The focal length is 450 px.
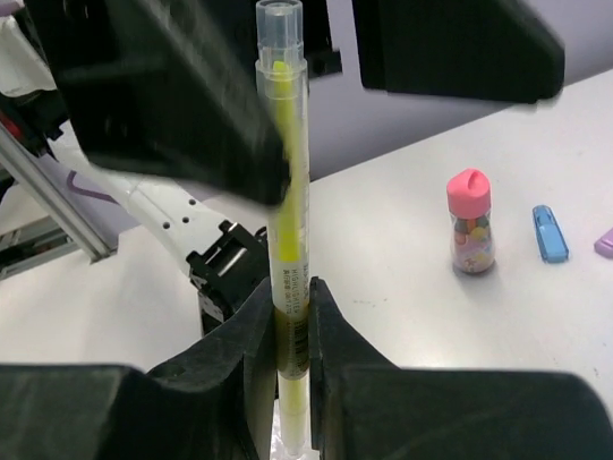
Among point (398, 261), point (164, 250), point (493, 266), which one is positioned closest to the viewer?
point (493, 266)

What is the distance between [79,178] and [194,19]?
68.4 centimetres

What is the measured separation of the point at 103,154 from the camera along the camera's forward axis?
0.12 m

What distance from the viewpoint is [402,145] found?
0.77m

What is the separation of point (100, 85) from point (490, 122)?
2.275 ft

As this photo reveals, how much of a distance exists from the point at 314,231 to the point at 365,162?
0.529ft

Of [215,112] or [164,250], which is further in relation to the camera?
[164,250]

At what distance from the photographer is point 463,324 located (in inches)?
18.56

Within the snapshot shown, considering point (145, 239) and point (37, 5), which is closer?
point (37, 5)

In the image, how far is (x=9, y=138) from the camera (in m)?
0.60

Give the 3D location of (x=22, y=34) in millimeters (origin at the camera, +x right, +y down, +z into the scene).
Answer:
(-198, -136, 309)

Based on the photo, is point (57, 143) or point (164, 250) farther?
point (164, 250)

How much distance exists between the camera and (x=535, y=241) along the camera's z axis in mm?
517

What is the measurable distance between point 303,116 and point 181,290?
22.94 inches

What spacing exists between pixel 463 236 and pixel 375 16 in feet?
1.23

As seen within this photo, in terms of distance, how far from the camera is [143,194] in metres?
0.44

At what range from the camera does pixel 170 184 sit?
0.45 m

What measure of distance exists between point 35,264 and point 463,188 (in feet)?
2.44

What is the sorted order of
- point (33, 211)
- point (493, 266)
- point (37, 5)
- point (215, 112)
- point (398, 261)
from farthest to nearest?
point (33, 211)
point (398, 261)
point (493, 266)
point (37, 5)
point (215, 112)

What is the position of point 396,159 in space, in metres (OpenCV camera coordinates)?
(0.143, -0.113, 0.708)

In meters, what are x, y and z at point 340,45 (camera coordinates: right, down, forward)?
(0.049, -0.267, 0.644)

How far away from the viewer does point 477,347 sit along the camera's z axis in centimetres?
44.9

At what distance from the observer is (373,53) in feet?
0.47
